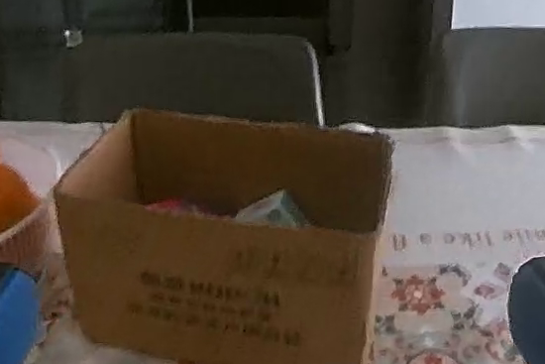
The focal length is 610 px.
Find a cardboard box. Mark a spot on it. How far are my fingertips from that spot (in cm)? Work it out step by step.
Where the fingertips would meet: pixel (275, 261), depth ≈ 12.9 cm
Cardboard box: pixel (198, 289), depth ≈ 40.7 cm
Ahead = object depth - fingertip depth = 40.7 - 12.9 = 27.8 cm
Right of the fingertips ≈ -5.1 cm
Down from the fingertips ≈ 9.9 cm
Straight-line distance = √(ahead² + right² + down²) = √(27.8² + (-5.1)² + 9.9²) = 29.9 cm
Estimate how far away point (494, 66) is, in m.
0.884
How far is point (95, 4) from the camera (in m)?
1.746
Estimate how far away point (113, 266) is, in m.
0.419
